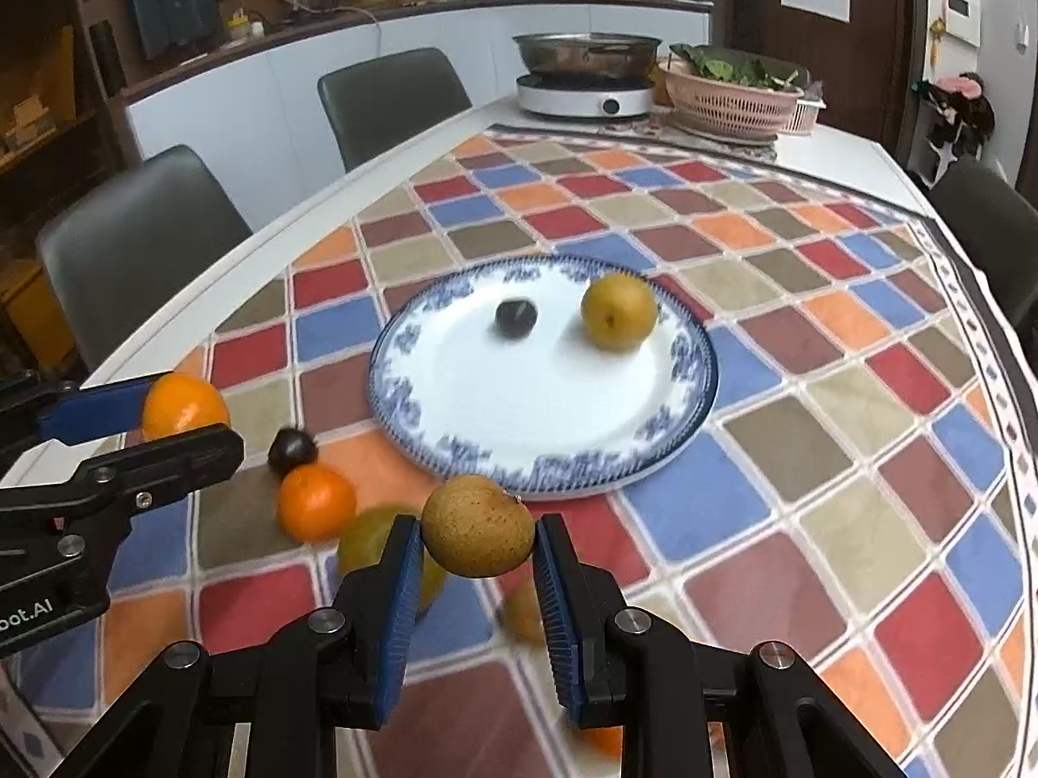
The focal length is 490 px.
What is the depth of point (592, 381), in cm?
29.2
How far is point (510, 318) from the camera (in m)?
0.32
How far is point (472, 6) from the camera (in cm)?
146.2
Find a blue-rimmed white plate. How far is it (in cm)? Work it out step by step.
Position in the image: (551, 414)
Endpoints: (368, 376), (717, 376)
Apparent size = 717 - 368 = 349 px
Actual size ≈ 21.2 cm
Depth = focal length * actual size / apparent size = 490 * 21.2 / 349 = 29.8 cm
